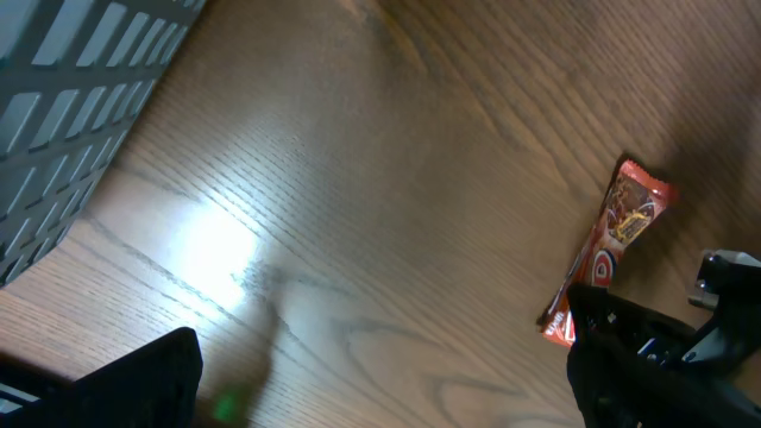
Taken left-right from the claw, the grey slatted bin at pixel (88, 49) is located 0.115 metres to the left.
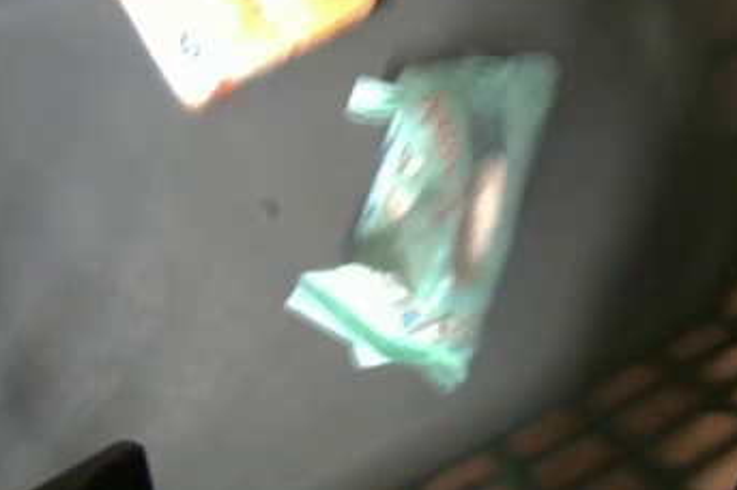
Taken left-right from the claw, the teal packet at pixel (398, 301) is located 0.017 metres to the left.
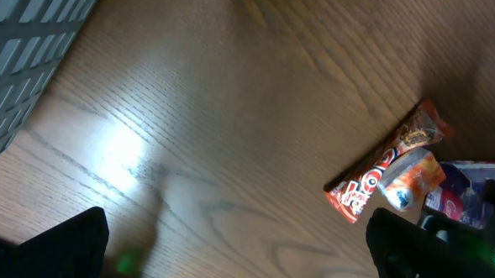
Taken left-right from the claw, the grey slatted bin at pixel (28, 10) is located 0.115 metres to the left.
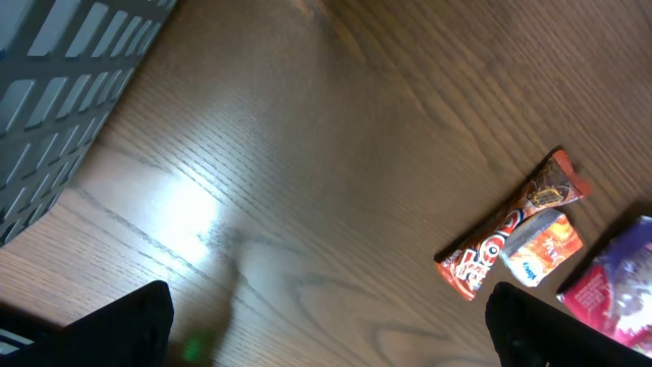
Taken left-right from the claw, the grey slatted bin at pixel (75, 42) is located 0.115 metres to the left.
